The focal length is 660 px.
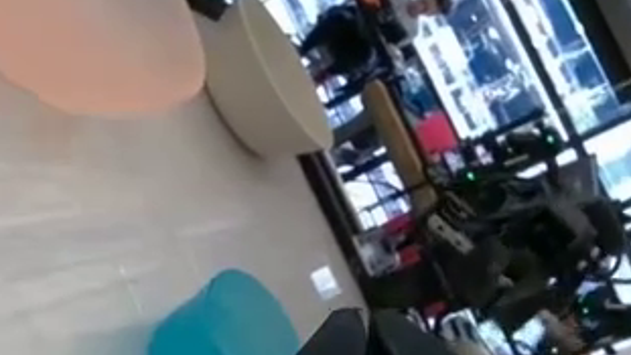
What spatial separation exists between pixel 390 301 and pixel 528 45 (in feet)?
9.592

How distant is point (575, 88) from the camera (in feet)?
10.925

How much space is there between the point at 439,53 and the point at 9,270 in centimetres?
336.9

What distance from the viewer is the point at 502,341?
570 mm

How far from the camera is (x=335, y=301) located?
2.088 feet

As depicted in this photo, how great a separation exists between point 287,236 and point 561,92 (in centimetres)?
305.9

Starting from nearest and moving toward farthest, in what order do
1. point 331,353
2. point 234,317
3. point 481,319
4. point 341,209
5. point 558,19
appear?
point 331,353, point 234,317, point 481,319, point 341,209, point 558,19

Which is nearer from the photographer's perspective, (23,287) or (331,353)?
(331,353)

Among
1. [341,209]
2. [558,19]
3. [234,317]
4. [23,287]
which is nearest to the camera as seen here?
[23,287]

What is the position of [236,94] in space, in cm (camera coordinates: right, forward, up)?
(-7.0, 58.5, 7.2)

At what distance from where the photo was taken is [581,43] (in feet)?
10.926

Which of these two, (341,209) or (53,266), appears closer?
(53,266)

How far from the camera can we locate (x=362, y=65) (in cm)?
334.9

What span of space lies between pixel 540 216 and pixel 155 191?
1.156 feet

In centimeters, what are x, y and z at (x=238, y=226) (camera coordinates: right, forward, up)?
(-5.8, 49.4, -3.7)

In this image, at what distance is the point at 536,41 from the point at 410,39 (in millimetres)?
629

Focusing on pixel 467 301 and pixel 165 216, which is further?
pixel 467 301

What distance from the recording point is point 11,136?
0.281 meters

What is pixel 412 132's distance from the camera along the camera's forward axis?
76.41 inches

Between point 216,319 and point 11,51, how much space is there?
0.155m

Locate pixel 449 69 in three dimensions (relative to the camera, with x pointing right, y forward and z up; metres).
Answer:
(0.686, 3.443, 0.547)

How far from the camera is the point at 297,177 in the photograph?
74.3cm

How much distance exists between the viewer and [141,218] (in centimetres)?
35.4
